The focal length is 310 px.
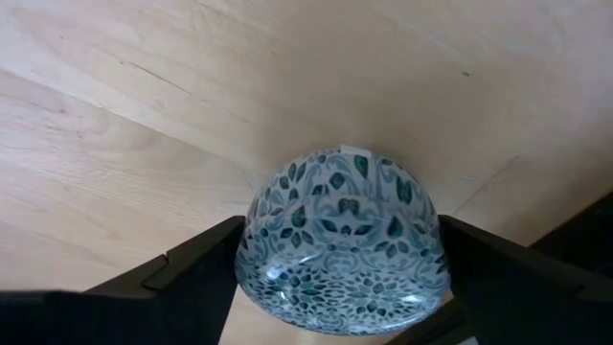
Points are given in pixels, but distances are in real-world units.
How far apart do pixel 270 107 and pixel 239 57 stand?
0.019 meters

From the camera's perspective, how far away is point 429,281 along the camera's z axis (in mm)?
85

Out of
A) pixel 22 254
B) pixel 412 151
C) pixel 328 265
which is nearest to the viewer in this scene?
pixel 328 265

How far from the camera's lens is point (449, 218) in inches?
3.96

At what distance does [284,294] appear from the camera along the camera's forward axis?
0.088 m

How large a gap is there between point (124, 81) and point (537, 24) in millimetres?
126

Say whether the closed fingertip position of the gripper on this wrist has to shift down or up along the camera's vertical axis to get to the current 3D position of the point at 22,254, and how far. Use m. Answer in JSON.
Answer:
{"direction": "down", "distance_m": 0.035}

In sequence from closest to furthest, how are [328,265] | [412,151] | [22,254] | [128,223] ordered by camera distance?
[328,265]
[412,151]
[128,223]
[22,254]

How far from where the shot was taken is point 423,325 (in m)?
0.175

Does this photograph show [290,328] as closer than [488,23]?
No

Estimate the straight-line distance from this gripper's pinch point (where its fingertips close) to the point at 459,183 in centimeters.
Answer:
4.8

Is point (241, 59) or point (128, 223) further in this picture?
point (128, 223)

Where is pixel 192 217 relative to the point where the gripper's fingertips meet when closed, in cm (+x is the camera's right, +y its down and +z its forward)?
(-6.7, 0.3, 4.2)

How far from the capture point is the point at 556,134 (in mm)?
96

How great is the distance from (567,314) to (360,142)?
0.070m

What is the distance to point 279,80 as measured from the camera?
0.322ft

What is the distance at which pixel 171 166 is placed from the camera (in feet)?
0.428

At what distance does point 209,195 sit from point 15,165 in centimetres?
9.6

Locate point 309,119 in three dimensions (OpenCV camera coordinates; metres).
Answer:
(0.001, -0.019, 0.106)

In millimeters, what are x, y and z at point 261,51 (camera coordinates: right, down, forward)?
(-14, -37, 93)

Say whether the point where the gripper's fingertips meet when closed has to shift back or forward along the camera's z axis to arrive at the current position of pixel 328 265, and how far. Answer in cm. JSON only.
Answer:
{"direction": "back", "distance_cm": 2.8}

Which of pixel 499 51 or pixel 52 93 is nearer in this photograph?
pixel 499 51

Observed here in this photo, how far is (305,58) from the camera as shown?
0.092m

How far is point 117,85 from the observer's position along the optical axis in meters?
0.108

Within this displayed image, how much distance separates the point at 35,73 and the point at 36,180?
2.66 inches

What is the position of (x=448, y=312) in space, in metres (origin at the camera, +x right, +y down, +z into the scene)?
(0.074, 0.073, 0.161)

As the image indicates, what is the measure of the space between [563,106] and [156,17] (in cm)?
12.3
